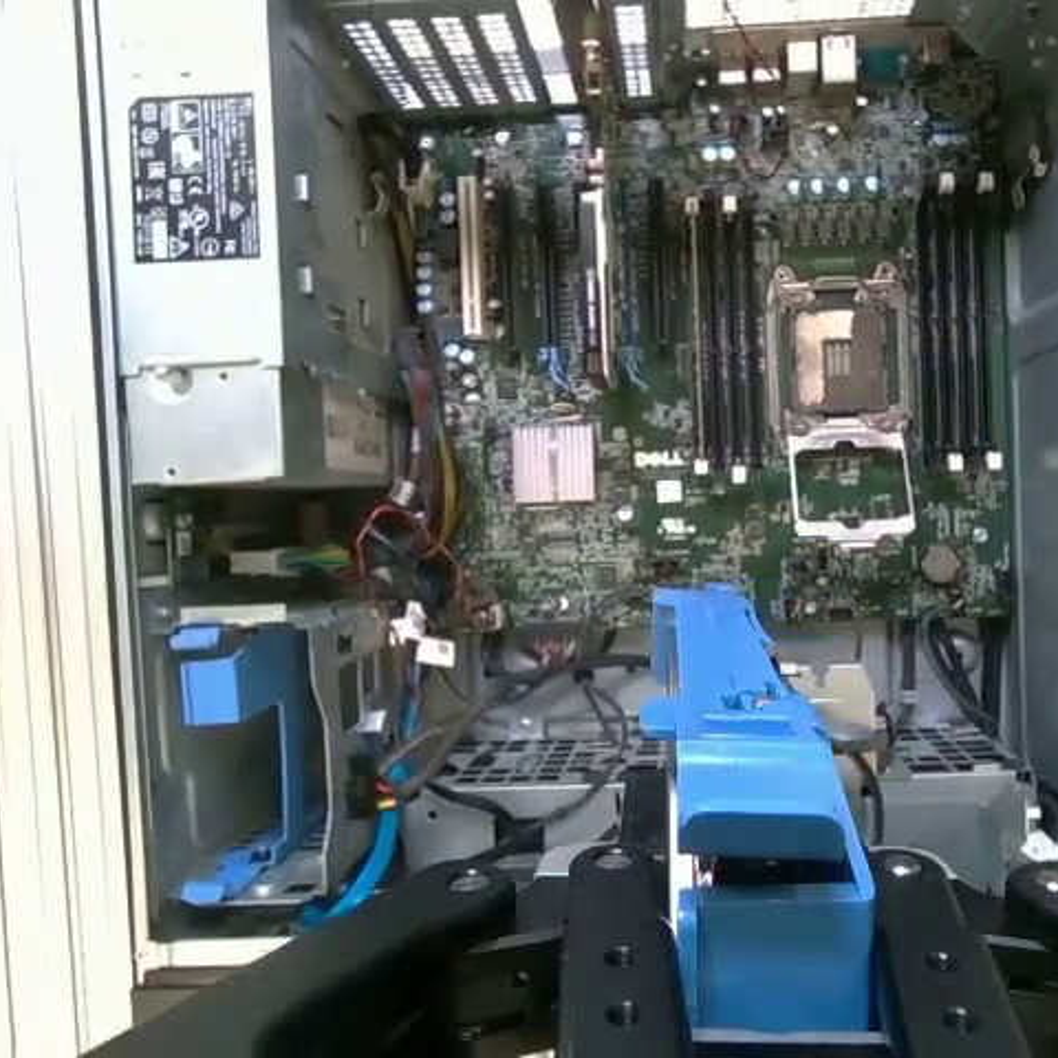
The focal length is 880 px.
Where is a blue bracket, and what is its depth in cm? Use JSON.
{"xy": [776, 953], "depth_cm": 9.9}
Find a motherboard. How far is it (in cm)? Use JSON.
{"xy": [713, 318], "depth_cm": 47.7}
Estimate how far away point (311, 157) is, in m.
0.372
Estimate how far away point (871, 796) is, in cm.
40.2
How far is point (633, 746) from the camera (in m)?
0.478
